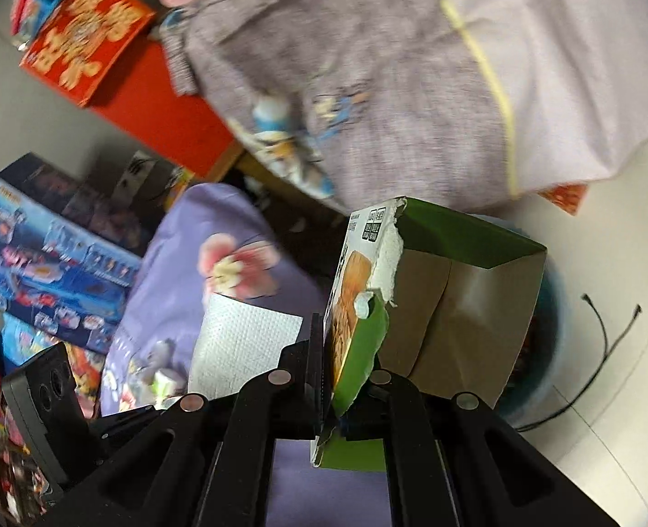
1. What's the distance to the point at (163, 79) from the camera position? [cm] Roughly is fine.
Approx. 42 centimeters
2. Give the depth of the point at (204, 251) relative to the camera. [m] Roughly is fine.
Approx. 0.40 meters
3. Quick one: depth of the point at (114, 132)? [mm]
Approx. 670 millimeters
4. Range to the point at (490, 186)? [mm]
Approx. 272 millimeters
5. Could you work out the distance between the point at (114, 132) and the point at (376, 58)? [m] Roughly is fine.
Approx. 0.86 meters
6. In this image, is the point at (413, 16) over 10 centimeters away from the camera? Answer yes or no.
Yes
